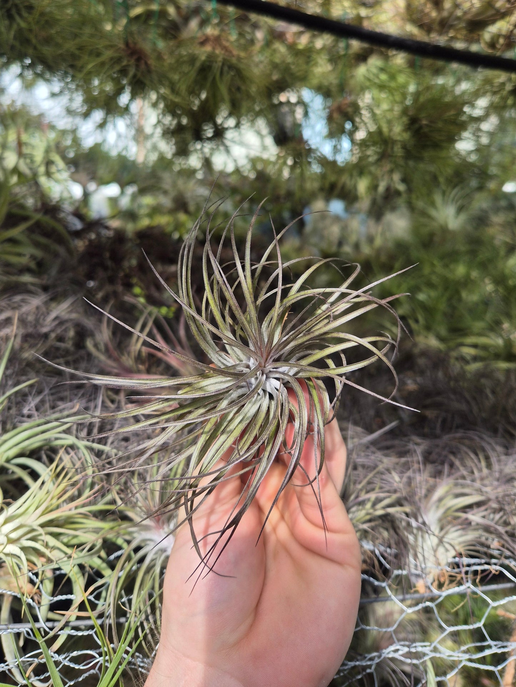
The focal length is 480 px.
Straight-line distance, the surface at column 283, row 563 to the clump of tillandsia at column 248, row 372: 104 mm.
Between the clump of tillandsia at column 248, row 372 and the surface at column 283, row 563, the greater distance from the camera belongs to the surface at column 283, row 563.
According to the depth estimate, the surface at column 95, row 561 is 290 mm from the camera.
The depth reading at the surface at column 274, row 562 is 243 mm.
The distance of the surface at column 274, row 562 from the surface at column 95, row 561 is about 118 mm.
